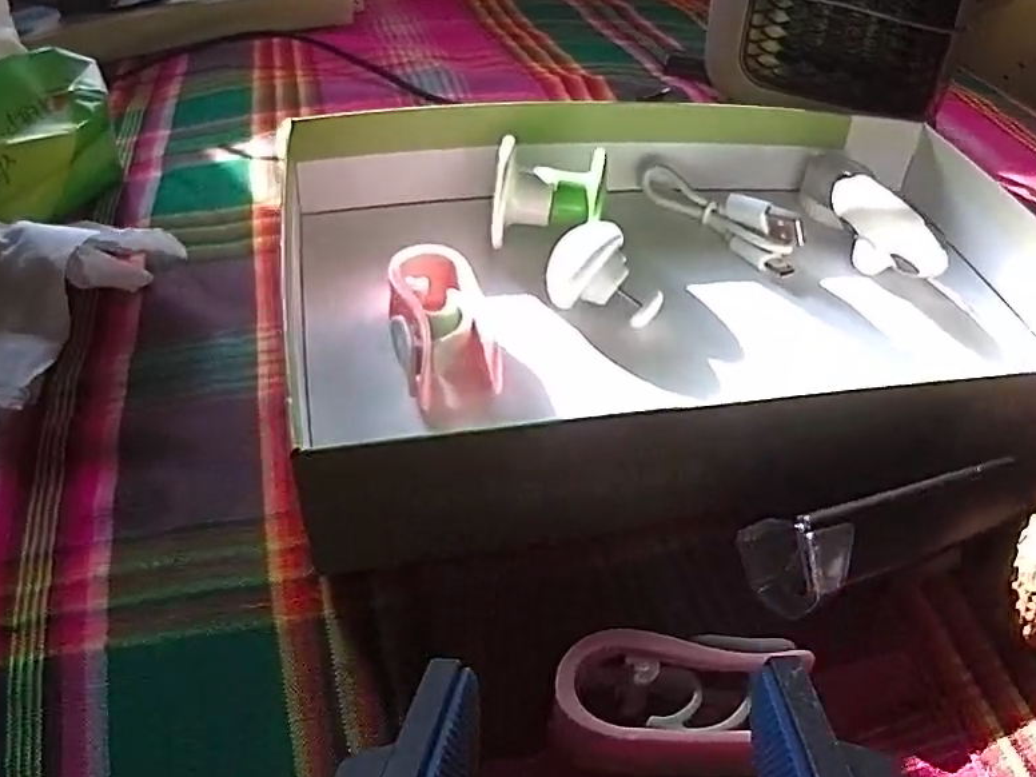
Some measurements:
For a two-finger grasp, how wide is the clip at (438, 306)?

2.4 cm

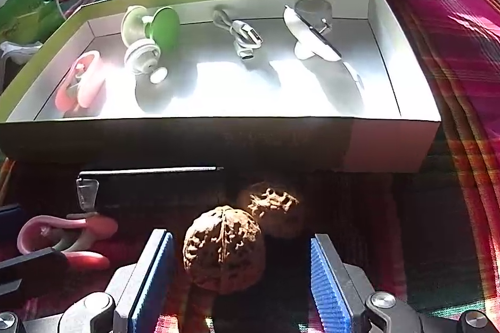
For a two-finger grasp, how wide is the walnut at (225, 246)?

2.8 cm

